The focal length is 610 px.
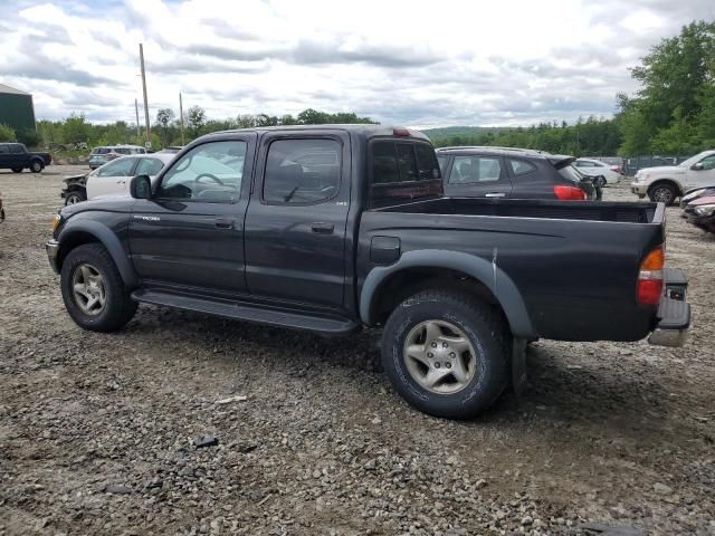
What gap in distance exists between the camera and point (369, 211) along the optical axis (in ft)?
13.4

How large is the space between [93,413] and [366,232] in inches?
84.0

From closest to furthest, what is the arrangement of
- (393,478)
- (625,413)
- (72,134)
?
(393,478) → (625,413) → (72,134)

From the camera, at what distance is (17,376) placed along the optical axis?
4547 mm

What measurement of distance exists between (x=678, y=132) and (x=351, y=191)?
53772mm

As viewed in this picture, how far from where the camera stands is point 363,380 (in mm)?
4512

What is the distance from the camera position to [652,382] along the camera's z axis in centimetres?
446

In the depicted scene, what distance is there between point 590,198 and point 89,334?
24.2 feet

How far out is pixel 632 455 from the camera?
11.2 ft

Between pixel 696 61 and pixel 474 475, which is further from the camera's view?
pixel 696 61

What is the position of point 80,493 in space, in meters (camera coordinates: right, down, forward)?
(-1.39, 1.13, 3.05)

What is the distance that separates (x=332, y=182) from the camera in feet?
14.0

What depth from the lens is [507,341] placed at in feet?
12.1

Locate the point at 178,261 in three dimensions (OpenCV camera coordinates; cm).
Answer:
(-146, -5, 495)

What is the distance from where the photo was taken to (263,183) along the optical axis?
15.0 feet

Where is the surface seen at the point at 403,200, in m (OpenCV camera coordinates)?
(0.35, -0.52, 4.64)

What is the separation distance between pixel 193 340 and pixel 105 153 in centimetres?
2994

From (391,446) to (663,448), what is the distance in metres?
1.56

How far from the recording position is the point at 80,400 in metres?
4.13

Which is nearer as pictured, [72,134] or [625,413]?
[625,413]

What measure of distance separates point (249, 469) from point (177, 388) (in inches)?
51.9

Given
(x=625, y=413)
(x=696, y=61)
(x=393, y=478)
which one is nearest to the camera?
(x=393, y=478)

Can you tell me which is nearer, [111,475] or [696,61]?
[111,475]
